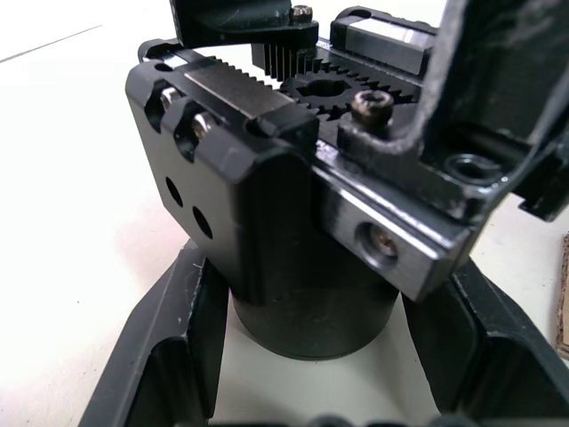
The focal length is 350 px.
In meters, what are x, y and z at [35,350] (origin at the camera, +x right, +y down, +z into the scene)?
(-0.065, 0.036, 0.090)

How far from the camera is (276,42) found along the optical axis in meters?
0.080

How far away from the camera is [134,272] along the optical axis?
0.350ft

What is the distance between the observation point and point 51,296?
101 millimetres

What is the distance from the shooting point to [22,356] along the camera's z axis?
0.089 m

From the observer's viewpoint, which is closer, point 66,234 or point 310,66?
point 310,66

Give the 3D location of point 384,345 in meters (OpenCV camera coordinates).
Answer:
(0.027, 0.035, 0.093)

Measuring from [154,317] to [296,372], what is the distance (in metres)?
0.044

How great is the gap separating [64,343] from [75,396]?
0.015 m

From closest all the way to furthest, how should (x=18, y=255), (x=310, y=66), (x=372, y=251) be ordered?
1. (x=372, y=251)
2. (x=310, y=66)
3. (x=18, y=255)

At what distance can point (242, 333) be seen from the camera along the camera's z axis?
0.094 meters

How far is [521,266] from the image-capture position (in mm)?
109

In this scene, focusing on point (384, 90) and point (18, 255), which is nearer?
point (384, 90)

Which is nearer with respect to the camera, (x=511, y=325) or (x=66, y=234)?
(x=511, y=325)

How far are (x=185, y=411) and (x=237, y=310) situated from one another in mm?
29

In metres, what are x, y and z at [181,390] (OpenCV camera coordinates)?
(-0.018, 0.032, 0.063)

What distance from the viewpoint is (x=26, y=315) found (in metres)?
0.097

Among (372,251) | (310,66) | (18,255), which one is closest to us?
(372,251)

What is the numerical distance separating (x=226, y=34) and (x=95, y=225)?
0.268 ft

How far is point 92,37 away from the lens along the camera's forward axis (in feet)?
0.819

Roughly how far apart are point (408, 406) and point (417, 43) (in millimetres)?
82

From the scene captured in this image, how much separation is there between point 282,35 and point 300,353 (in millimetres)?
75

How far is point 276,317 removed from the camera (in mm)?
79
